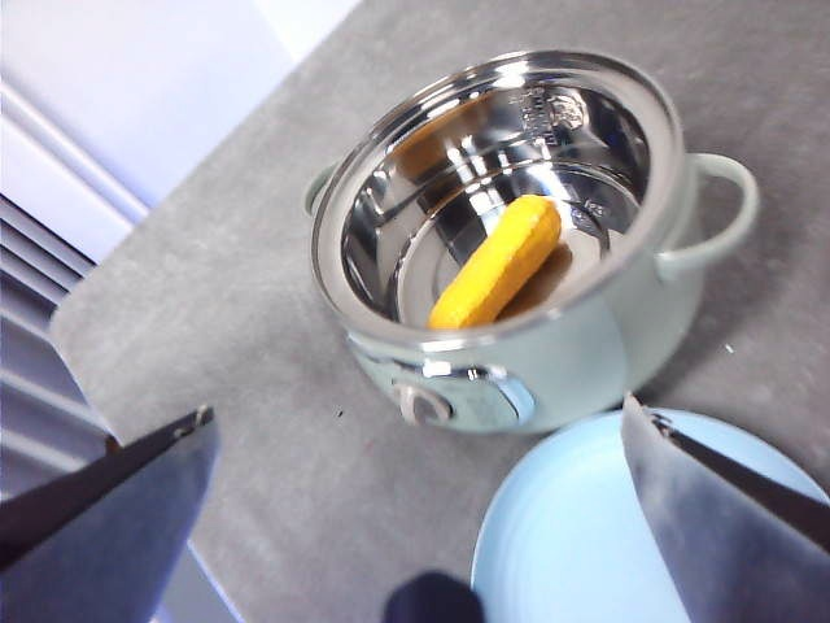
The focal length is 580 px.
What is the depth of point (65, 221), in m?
1.260
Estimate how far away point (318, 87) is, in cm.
80.3
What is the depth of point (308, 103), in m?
0.790
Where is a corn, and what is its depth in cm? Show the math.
Position in the image: (496, 260)
Opposite edges: (474, 251), (523, 288)
Apparent size = √((523 − 474)² + (288 − 251)²) = 61 px
Actual size ≈ 4.2 cm
Distance = focal length × actual size / apparent size = 580 × 4.2 / 61 = 39.9 cm
